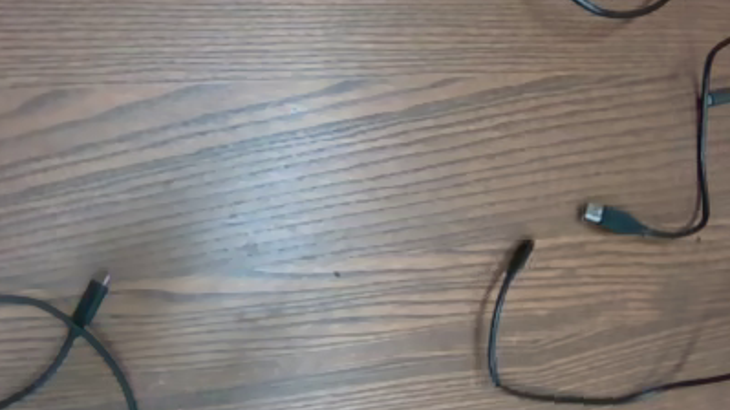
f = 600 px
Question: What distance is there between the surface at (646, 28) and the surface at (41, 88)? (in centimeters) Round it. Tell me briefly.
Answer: Straight line: 44 centimetres.

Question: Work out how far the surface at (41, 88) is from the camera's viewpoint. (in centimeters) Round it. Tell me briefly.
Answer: The camera is 35 centimetres from the surface at (41, 88).

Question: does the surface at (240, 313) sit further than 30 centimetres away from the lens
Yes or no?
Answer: yes

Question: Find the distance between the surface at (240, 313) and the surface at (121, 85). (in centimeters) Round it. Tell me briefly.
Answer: I'd say 16 centimetres.

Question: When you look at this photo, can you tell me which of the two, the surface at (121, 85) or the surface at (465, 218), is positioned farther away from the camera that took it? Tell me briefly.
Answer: The surface at (465, 218) is farther.

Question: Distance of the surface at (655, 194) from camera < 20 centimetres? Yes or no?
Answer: no

